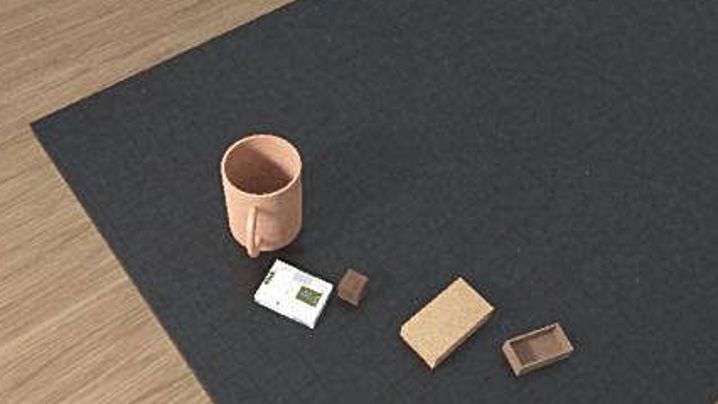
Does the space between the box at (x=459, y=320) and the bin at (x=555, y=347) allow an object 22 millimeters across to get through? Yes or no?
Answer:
yes
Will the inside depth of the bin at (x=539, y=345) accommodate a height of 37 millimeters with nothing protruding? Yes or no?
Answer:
no
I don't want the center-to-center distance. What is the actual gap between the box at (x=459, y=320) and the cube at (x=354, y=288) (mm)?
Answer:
60
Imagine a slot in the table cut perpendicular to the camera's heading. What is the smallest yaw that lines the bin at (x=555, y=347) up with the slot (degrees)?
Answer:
21
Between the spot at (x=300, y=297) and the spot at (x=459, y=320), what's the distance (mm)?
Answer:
181
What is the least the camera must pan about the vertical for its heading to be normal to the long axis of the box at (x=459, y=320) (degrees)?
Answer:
42
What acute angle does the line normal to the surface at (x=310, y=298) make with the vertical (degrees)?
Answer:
0
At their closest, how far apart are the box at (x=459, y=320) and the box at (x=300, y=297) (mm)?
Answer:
92
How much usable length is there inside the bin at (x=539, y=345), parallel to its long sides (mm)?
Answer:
61
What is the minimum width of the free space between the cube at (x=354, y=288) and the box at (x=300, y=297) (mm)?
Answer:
8
